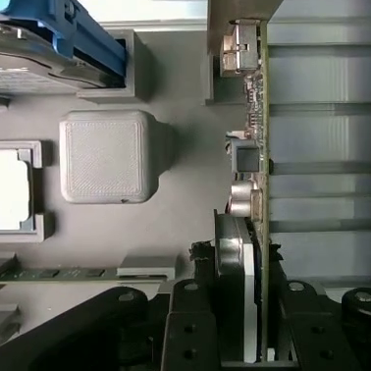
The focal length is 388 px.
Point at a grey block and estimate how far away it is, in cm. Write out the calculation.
Location: (102, 155)
Opposite edges: (59, 157), (154, 155)
Span in pixels = √((154 − 59)² + (157 − 155)²) = 95 px
Physical span ≈ 2.9 cm
Distance = focal length × physical span / span in pixels = 388 × 2.9 / 95 = 11.8 cm
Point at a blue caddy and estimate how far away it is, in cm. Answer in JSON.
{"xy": [50, 0], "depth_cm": 11.2}
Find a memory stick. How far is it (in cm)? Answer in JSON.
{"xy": [50, 274], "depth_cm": 24.3}
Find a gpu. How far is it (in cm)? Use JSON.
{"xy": [257, 148], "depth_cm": 13.3}
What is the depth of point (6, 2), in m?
0.097
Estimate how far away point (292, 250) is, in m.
0.266
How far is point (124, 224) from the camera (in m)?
0.260
